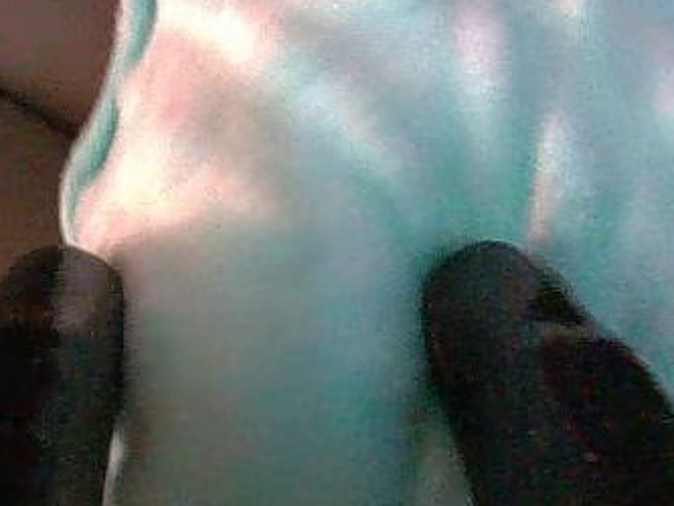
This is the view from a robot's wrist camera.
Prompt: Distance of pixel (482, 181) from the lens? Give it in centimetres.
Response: 10.6

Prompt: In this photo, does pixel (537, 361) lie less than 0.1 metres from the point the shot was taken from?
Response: yes

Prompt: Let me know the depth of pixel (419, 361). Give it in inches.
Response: 3.8

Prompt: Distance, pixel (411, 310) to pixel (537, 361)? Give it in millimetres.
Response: 23

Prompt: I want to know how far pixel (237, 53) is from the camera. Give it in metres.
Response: 0.106

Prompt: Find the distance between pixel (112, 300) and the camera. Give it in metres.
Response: 0.091

